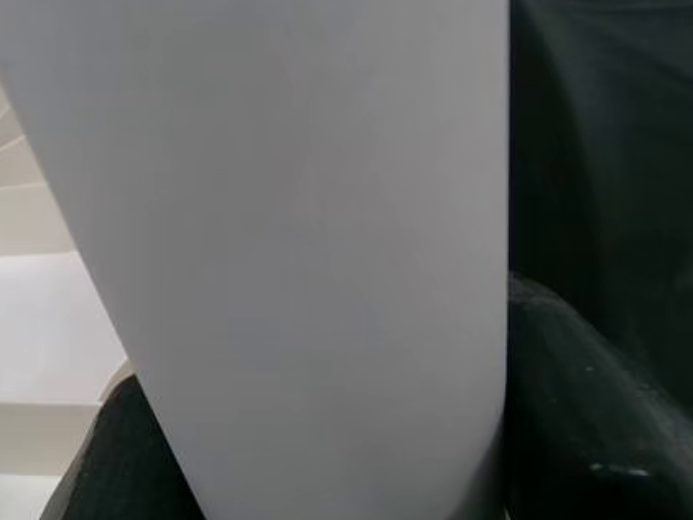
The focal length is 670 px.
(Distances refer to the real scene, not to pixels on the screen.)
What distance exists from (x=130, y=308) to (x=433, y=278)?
2.5cm

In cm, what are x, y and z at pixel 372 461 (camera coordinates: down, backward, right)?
(1.7, -5.7, 0.2)

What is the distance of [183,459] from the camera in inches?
2.31

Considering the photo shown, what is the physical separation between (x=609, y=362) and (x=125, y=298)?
1.80 inches

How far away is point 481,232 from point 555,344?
18 millimetres

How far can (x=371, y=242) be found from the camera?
52 millimetres

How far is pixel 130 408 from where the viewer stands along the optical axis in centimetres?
6.5

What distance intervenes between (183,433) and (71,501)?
0.013 meters

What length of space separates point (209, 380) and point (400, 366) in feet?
0.052

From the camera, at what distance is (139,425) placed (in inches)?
2.48

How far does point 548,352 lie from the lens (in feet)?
0.217

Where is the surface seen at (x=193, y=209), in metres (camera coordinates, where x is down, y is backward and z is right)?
(-0.004, -0.051, -0.012)

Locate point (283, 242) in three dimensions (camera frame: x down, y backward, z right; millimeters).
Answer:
(-1, -51, -5)

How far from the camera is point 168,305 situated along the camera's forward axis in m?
0.053

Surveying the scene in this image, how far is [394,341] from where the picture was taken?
0.177 ft

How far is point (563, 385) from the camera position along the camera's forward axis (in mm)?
63

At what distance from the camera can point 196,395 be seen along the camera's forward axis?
0.055 meters
